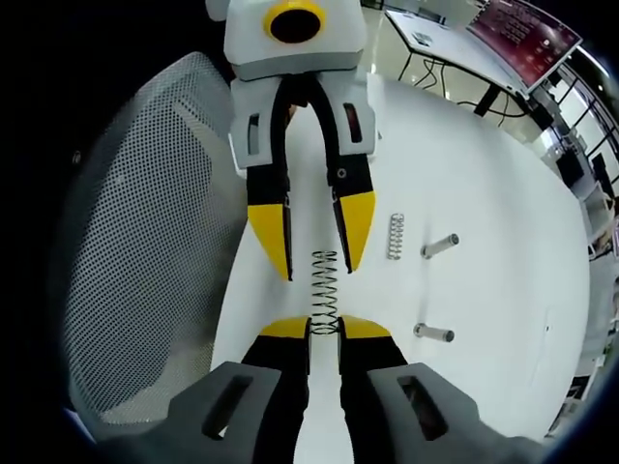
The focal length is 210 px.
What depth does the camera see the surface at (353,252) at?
11.7 centimetres
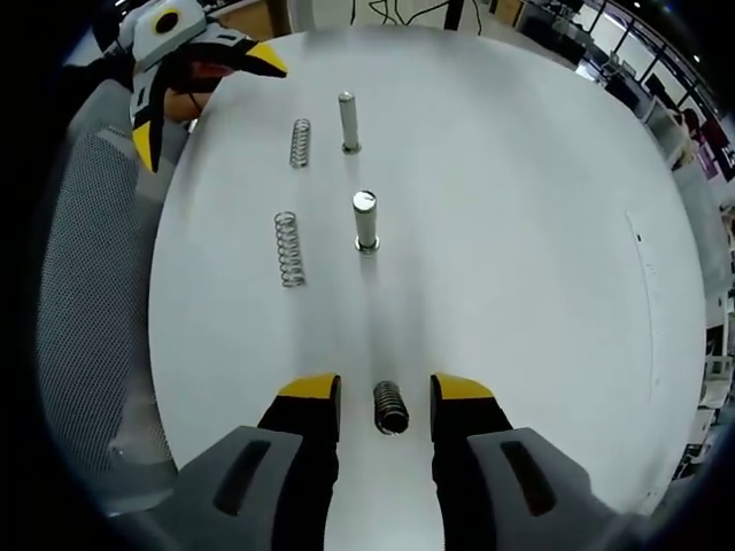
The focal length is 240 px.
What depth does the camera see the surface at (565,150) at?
21.0 centimetres
